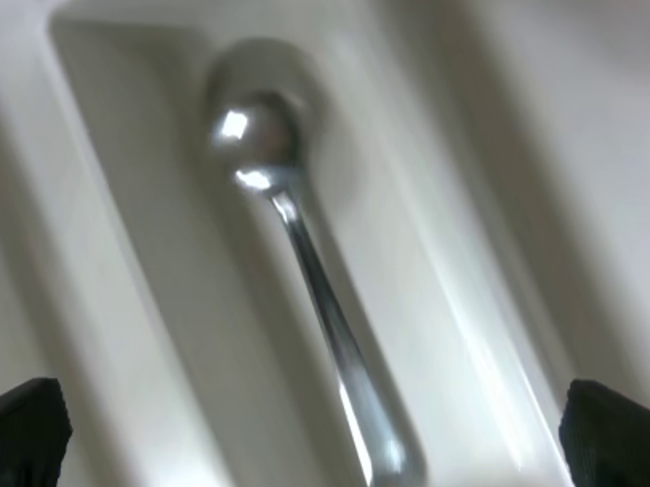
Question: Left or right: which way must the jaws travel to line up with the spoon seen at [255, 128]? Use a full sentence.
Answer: To reach the spoon seen at [255, 128], the hand has to go left.

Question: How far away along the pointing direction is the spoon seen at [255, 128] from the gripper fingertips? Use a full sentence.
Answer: For the fingertips to be even with the spoon seen at [255, 128], the arm must advance 0.120 m.

